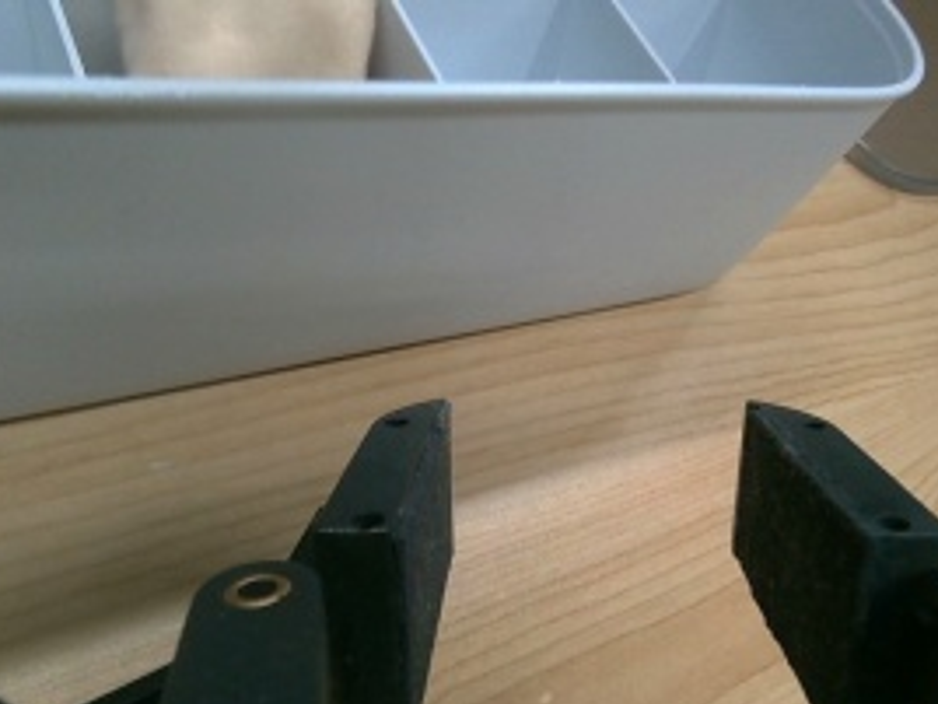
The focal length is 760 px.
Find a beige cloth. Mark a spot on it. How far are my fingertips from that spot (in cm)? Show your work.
Where the fingertips would meet: at (590, 471), depth ≈ 11.4 cm
Beige cloth: at (260, 40), depth ≈ 14.1 cm
Forward = object depth - fingertip depth = 14.1 - 11.4 = 2.7 cm
Right of the fingertips ≈ -5.9 cm
Down from the fingertips ≈ -7.9 cm
Distance = √(forward² + right² + down²) = √(2.7² + (-5.9)² + (-7.9)²) = 10.2 cm
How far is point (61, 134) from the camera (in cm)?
8.7
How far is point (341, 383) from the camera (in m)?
0.169
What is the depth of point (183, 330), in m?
0.133
